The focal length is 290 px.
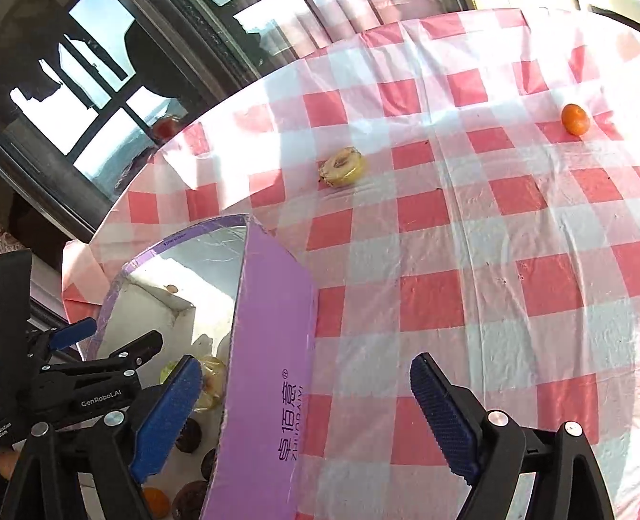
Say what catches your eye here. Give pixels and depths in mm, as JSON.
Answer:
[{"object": "red-and-white checked tablecloth", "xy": [495, 275], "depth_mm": 227}, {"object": "half apple", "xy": [342, 166], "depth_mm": 371}]

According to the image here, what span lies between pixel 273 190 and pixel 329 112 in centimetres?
15.0

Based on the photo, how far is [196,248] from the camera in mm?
295

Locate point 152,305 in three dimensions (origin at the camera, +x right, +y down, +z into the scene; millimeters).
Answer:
(-237, 61, 364)

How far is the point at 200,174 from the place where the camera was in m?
0.452

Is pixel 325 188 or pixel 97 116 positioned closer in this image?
pixel 325 188

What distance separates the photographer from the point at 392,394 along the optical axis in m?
0.212

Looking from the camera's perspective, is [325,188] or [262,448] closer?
[262,448]

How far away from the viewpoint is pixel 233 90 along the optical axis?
16.87 inches

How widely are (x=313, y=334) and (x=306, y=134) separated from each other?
11.98 inches

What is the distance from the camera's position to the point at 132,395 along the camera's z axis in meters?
0.131

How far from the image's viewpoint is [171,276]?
1.124 ft

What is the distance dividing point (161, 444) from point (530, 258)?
28.9cm

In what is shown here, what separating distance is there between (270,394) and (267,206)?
1.076 ft

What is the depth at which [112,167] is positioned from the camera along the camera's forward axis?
197.1 cm

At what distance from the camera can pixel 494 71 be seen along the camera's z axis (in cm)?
30.5

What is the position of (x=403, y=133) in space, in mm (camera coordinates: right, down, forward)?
(125, -190, 398)

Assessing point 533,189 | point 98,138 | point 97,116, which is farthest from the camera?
point 98,138
